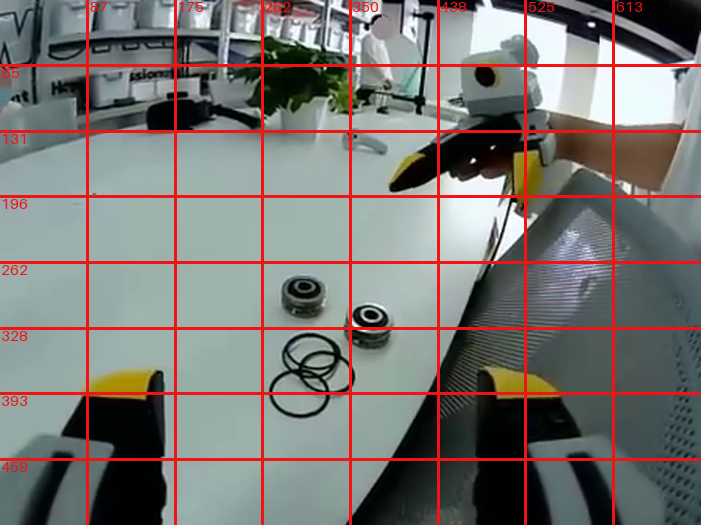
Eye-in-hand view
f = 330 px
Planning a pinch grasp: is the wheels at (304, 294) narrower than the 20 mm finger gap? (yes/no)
No
